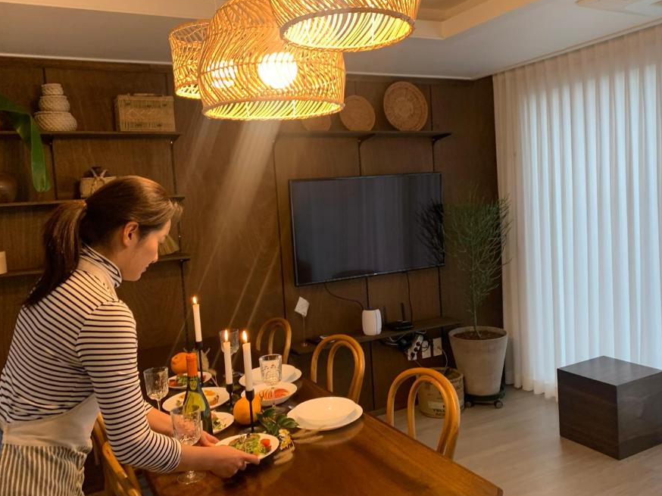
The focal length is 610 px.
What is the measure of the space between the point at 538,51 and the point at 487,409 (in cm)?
248

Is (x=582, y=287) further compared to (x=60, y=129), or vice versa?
(x=582, y=287)

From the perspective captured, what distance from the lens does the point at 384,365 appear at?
4.47 meters

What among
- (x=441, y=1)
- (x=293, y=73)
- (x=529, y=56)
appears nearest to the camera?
(x=293, y=73)

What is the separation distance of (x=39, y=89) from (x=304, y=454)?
267cm

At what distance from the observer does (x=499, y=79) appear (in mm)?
4613

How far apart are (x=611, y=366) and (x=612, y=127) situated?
1.49 meters

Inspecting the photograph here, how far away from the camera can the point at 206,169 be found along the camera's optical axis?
387 centimetres

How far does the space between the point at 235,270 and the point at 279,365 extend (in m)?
1.72

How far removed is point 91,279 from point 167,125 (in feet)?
7.32

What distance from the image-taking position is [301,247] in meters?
4.00

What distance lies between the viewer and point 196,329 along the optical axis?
7.28 ft

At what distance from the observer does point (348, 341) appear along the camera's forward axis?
286 cm

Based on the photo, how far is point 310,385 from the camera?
2.53 m

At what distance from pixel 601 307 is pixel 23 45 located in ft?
12.3

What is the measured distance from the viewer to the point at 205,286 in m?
3.88

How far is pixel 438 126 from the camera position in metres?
4.64

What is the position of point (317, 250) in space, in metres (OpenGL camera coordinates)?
(-0.09, -0.02, -4.06)

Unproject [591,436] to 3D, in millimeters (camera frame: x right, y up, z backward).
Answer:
(1523, -1101, -3524)

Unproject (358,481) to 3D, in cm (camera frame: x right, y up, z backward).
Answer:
(8, -64, -167)

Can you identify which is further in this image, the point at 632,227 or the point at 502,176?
the point at 502,176

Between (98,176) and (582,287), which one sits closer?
(98,176)

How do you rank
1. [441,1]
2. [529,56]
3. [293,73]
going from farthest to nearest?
[529,56] → [441,1] → [293,73]
